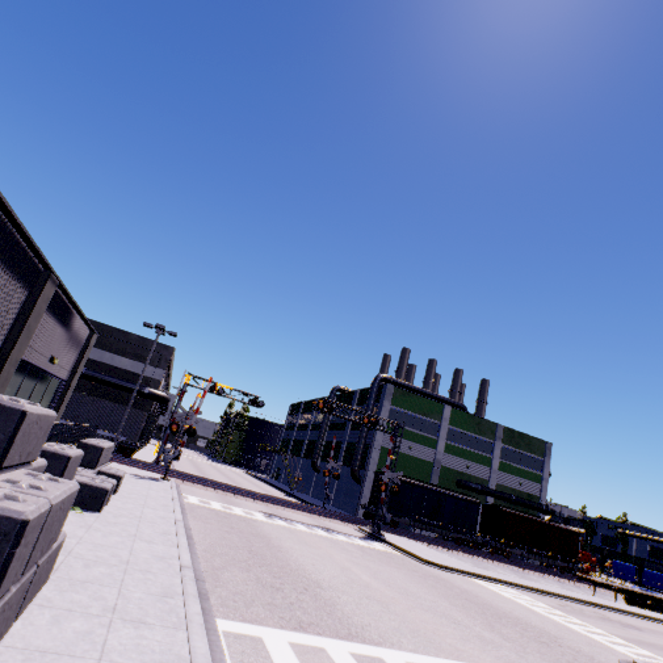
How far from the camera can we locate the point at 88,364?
38.0 metres

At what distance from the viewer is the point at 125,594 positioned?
7.65 m

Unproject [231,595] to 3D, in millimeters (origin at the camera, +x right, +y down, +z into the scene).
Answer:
(-2478, 6569, 10086)

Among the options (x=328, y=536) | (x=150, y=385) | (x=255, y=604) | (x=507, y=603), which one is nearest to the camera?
(x=255, y=604)

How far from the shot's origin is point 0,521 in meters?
4.24

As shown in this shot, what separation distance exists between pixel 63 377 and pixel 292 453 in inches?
2327

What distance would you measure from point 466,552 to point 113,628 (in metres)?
38.7

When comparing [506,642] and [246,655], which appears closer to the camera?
[246,655]

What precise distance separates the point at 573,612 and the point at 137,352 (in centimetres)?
3860

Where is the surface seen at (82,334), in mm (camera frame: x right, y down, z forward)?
(-10931, 192, 17983)

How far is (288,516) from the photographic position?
29.6m

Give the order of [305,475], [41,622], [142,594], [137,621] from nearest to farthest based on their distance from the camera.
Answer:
1. [41,622]
2. [137,621]
3. [142,594]
4. [305,475]

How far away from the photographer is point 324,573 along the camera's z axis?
606 inches

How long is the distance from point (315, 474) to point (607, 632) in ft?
139

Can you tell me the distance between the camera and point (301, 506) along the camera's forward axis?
37.8 metres

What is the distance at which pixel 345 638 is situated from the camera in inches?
372

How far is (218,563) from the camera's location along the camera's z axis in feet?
41.0

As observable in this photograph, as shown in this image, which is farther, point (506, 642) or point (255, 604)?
point (506, 642)

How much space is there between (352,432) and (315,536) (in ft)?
96.2

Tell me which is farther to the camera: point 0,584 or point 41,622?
point 41,622

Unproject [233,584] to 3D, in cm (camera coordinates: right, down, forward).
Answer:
(-264, 682, 1092)

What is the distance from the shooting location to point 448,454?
49.7m

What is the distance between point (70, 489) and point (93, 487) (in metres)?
8.43
